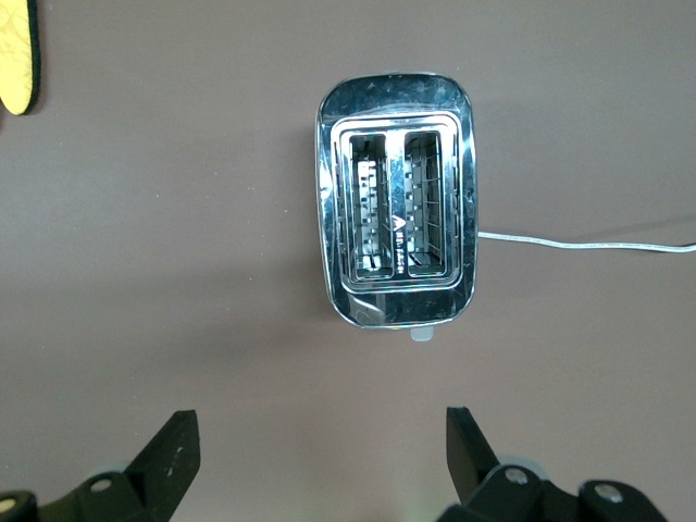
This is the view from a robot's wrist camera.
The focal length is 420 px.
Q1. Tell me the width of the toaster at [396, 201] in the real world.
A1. 6.0 inches

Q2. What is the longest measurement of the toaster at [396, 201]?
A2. 9.6 inches

